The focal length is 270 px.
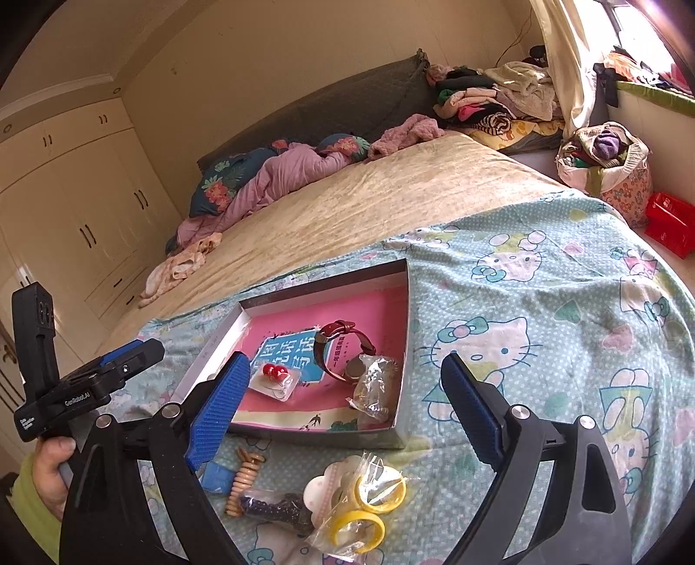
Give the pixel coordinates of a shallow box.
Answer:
(401,330)

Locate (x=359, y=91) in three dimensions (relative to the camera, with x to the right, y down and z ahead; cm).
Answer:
(10.2, -141.8, 157.1)

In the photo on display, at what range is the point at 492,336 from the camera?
0.218 meters

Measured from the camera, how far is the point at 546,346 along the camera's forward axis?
0.592ft

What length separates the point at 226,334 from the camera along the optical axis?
1.324ft

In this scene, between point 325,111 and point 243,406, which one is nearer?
point 243,406

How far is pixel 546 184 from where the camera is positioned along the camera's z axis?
1.341 ft

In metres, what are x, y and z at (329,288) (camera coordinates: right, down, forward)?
(-0.024, 0.005, 0.384)

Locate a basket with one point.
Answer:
[608, 170]

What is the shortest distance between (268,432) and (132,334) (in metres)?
0.914

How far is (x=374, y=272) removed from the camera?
353 mm

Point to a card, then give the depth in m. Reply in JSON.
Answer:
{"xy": [270, 385], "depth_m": 0.278}

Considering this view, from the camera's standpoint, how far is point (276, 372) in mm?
275

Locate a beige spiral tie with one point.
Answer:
(245, 478)

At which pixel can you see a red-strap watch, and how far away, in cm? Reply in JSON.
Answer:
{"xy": [342, 347], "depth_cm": 29.5}

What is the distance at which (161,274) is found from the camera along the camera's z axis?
1.073 metres

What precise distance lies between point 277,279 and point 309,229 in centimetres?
23.5

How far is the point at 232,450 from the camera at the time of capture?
22.9cm

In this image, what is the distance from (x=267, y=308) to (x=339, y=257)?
16.1 centimetres

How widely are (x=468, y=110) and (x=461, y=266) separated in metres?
1.357

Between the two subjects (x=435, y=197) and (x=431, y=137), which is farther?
(x=431, y=137)

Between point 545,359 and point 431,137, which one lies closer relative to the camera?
point 545,359

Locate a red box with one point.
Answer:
(670, 221)
